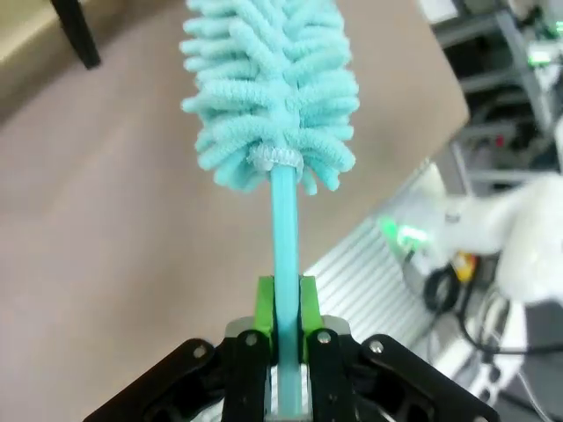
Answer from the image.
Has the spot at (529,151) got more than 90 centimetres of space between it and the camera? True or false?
true
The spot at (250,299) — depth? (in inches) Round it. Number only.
19
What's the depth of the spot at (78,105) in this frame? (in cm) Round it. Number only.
35
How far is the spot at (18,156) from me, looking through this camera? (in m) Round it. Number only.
0.32
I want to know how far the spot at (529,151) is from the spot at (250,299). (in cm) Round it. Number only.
237
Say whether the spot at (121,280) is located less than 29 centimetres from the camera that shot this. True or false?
false
